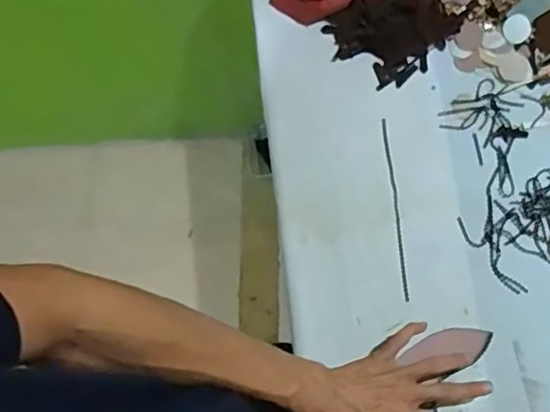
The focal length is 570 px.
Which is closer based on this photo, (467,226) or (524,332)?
(524,332)

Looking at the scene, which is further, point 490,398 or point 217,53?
point 217,53

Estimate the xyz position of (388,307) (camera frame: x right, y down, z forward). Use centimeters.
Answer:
(13.4, 11.9, 65.1)

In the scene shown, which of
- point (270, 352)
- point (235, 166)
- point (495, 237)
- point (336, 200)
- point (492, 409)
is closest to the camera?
point (270, 352)

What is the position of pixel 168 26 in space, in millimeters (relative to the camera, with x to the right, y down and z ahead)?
(-198, -359, 1305)

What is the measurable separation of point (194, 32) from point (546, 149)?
0.854m

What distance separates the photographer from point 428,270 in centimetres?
65.7

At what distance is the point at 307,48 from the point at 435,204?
0.278 m

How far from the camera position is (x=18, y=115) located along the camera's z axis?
1.662 m

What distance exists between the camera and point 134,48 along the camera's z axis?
1390 millimetres

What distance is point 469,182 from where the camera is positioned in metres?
0.686

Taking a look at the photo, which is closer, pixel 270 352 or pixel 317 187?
pixel 270 352

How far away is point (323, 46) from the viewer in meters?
0.797

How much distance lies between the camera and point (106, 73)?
149.1cm

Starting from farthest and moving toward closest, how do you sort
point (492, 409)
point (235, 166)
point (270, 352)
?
1. point (235, 166)
2. point (492, 409)
3. point (270, 352)

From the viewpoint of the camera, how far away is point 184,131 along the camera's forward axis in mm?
1680

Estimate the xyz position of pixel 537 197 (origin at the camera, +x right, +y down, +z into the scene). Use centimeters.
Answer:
(32.1, -1.3, 65.7)

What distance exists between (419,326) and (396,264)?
10.5cm

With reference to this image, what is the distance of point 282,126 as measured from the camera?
30.55 inches

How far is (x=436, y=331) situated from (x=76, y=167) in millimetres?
1352

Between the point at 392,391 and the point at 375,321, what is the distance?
118 millimetres

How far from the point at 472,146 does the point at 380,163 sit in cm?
12.0

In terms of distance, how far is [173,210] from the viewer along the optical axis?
5.440 feet
